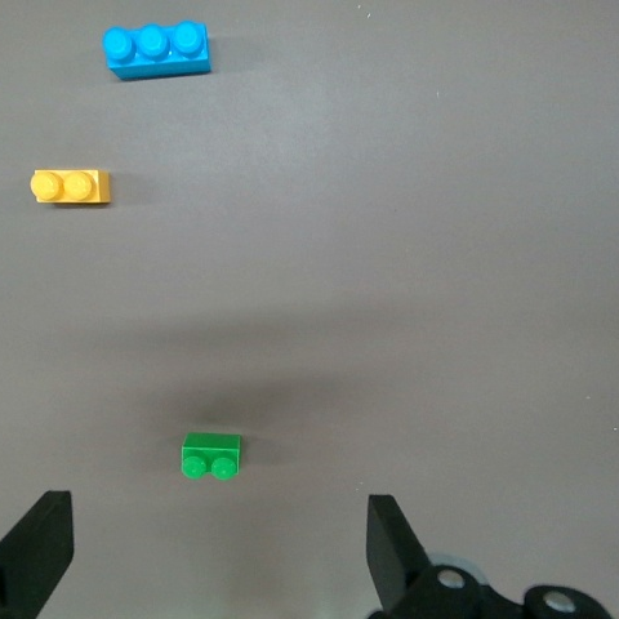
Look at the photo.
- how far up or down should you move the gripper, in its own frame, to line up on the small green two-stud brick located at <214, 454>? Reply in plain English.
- You'd move 12.1 centimetres down.
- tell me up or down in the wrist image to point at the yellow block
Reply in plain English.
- That's a move up.
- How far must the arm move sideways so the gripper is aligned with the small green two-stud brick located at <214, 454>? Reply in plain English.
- About 3.3 centimetres to the left, I think.
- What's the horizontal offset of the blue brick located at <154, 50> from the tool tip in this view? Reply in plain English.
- Just about 8.0 centimetres to the left.
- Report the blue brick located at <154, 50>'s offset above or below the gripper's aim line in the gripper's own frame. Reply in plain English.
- Shift 27.2 centimetres up.
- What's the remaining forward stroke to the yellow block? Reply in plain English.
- I'd say 32.2 centimetres.
